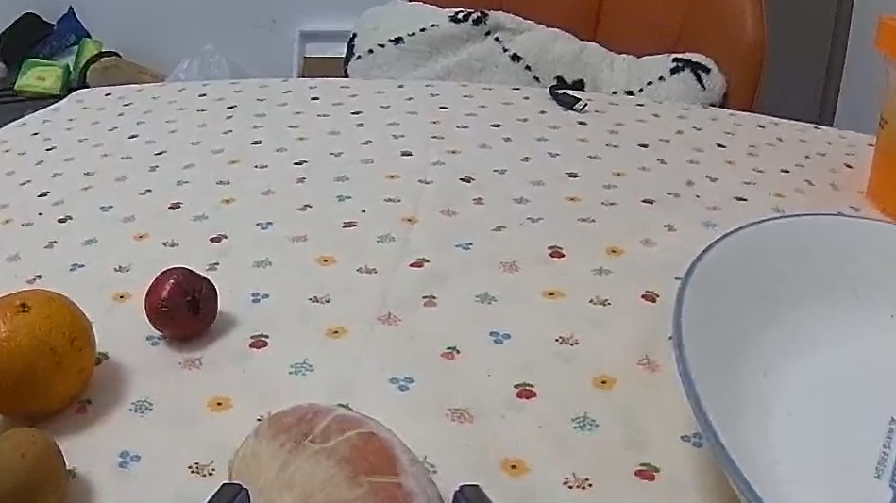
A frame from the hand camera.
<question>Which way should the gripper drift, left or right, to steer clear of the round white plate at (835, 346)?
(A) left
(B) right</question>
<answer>A</answer>
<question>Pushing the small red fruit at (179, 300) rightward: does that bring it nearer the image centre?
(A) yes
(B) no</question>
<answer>A</answer>
